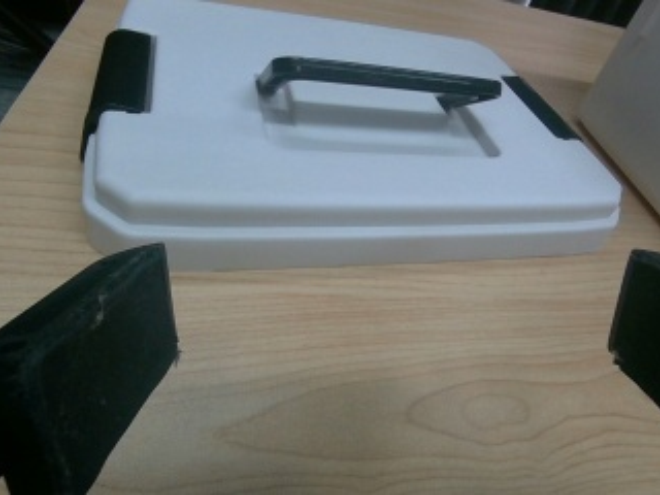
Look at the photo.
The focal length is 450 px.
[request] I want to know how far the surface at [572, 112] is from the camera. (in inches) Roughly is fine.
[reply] 13 in.
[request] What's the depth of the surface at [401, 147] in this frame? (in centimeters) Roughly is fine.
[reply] 20 cm.
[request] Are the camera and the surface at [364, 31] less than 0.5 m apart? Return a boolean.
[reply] True
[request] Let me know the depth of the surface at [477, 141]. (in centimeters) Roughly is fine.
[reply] 22 cm.
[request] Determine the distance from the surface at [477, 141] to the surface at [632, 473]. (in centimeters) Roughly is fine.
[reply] 15 cm.
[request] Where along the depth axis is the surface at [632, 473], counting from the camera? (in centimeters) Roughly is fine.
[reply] 14 cm.
